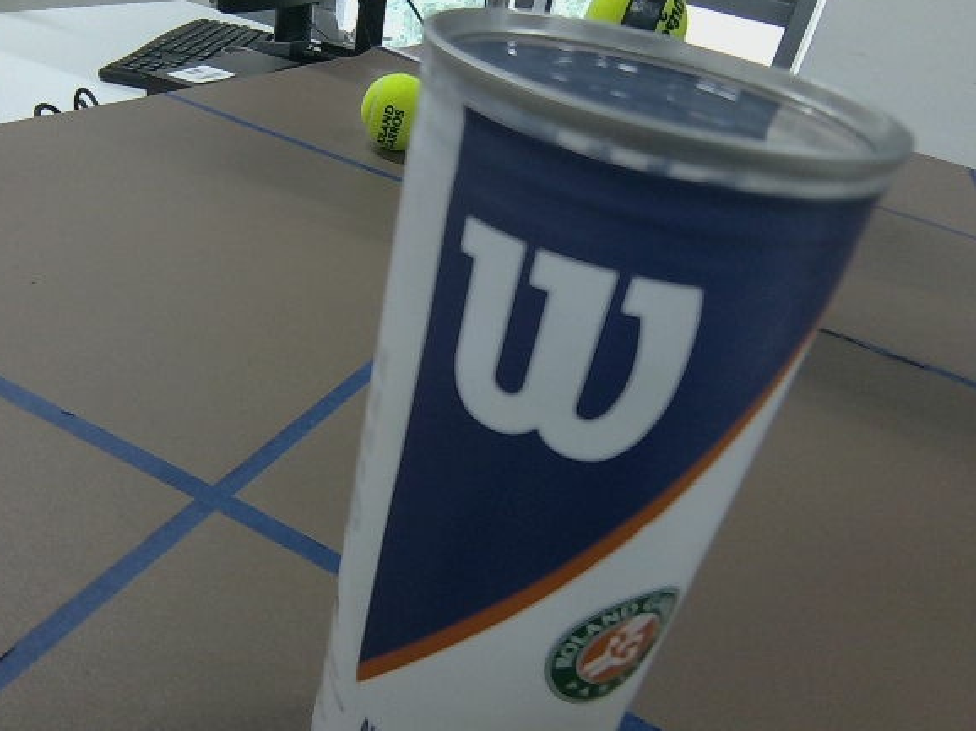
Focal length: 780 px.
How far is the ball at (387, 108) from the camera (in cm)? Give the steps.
Real size ≈ 6.6 cm
Edges: (379, 146), (396, 74)
Apparent size = √((396 - 379)² + (146 - 74)²) = 74 px
Distance = focal length · real size / apparent size = 780 · 6.6 / 74 = 69.6 cm
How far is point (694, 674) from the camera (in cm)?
29.0
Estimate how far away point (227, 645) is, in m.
0.264
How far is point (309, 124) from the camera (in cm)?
75.6
